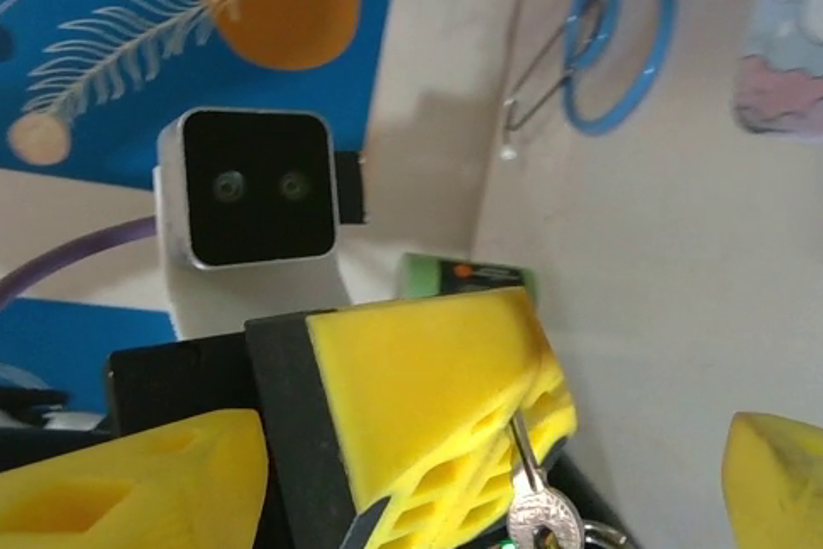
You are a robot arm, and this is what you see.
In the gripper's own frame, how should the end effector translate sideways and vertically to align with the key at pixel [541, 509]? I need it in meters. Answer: right: 0.008 and down: 0.025
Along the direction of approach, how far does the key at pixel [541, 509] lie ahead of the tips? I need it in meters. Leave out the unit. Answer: 0.009
